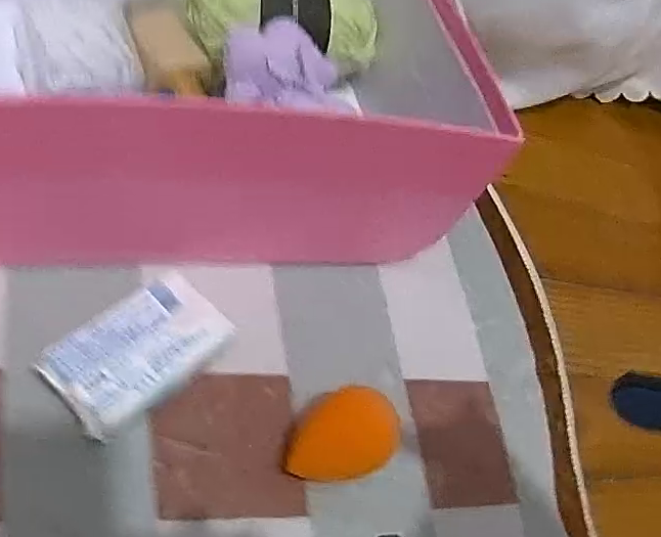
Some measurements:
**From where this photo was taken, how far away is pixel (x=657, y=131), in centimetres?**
approx. 67.3 centimetres

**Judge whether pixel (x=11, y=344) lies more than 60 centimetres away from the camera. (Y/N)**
N

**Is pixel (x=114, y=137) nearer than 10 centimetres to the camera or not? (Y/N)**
N

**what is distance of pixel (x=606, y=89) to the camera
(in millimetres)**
approx. 631 millimetres

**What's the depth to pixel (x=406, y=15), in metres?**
approx. 0.421 metres

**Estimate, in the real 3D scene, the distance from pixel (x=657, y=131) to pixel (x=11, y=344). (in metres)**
approx. 0.606 metres

